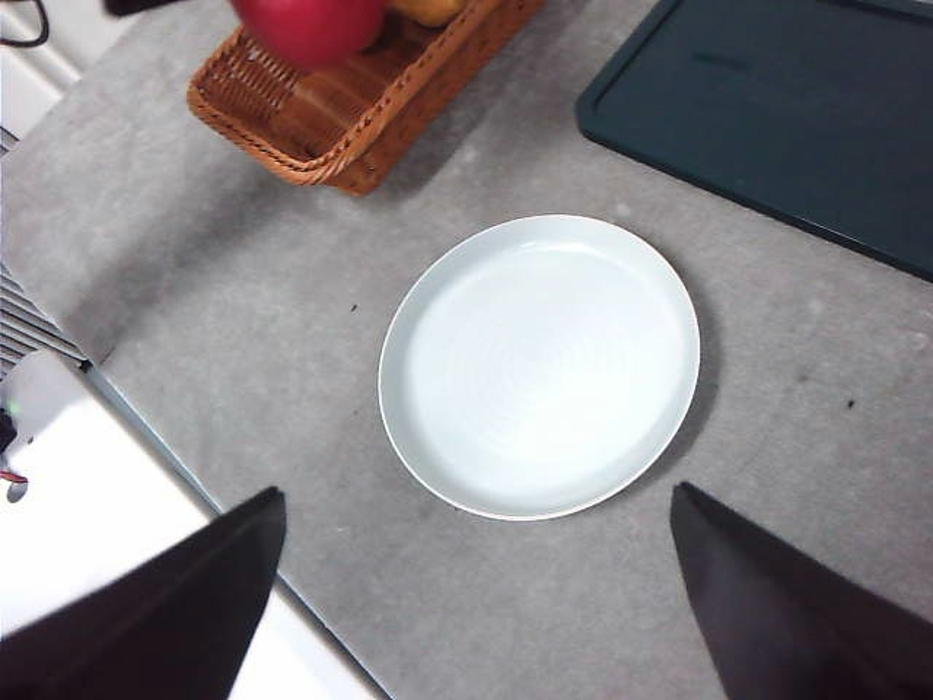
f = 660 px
> Could you tell me the side and height adjustment to line the gripper up with the dark tray at <787, 111>?
18.5 centimeters right, 6.1 centimeters up
> Relative to where the hand is now, is the empty white plate at <540, 366> left or right?
right
> What's the offset between my fingertips and the tomato at <311, 25>, per axis of my own frame?
8.1 centimeters left, 10.2 centimeters up, 25.2 centimeters forward
